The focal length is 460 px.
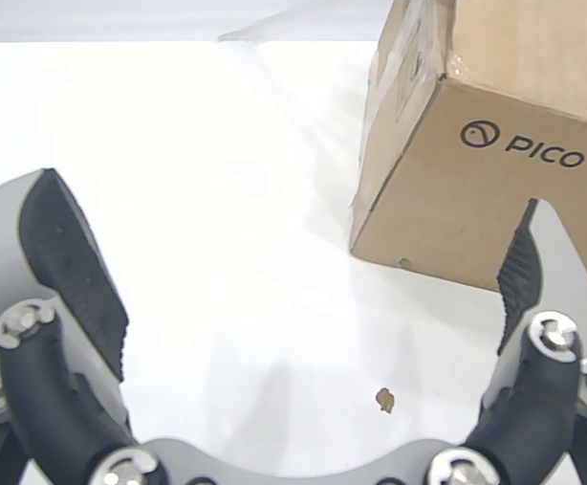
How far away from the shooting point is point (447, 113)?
0.189m

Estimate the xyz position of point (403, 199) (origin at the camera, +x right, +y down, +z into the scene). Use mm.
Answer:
(63, -25, 260)

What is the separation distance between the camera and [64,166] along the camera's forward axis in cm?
33.0

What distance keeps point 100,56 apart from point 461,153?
34.3cm

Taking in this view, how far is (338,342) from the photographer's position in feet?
0.984

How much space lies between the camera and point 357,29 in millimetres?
1612

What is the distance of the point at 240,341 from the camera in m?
0.290

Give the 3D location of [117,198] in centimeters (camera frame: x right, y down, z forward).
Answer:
(-12.6, -3.2, 32.5)

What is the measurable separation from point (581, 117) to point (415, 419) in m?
0.192

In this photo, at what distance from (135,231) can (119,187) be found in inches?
1.64

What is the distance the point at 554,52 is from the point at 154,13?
1.514 meters

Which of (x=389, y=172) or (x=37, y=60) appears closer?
(x=389, y=172)

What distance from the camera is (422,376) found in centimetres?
29.8

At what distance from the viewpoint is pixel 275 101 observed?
403mm

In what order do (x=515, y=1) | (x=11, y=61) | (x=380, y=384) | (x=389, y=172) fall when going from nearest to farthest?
1. (x=515, y=1)
2. (x=389, y=172)
3. (x=380, y=384)
4. (x=11, y=61)

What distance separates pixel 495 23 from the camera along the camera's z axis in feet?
0.612

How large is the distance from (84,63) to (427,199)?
1.065 feet

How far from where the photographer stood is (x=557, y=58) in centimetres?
19.3

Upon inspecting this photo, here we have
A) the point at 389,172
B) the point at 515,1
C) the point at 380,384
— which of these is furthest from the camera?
the point at 380,384

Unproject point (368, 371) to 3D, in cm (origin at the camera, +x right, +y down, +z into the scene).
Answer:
(4.7, 7.9, 29.4)

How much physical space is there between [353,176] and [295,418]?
0.190 m

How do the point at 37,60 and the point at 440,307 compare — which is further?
the point at 37,60

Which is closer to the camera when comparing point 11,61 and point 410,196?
point 410,196
